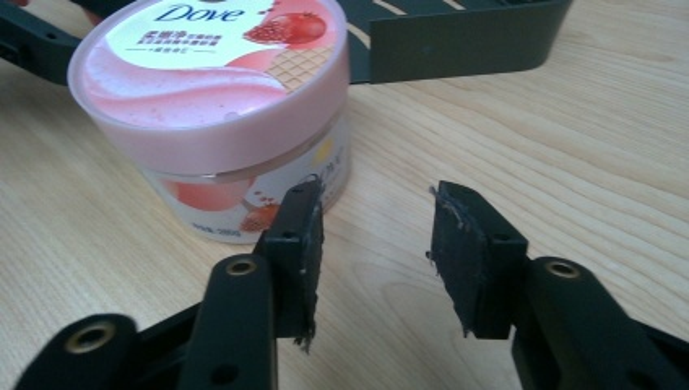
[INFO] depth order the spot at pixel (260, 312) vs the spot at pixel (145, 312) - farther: the spot at pixel (145, 312)
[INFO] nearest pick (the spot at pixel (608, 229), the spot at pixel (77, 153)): the spot at pixel (608, 229)
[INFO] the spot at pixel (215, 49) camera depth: 119 mm
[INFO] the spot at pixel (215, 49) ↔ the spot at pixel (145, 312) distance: 104 mm
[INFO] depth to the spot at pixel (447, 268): 91 mm
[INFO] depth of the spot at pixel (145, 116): 102 mm
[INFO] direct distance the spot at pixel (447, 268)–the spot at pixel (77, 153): 206 mm
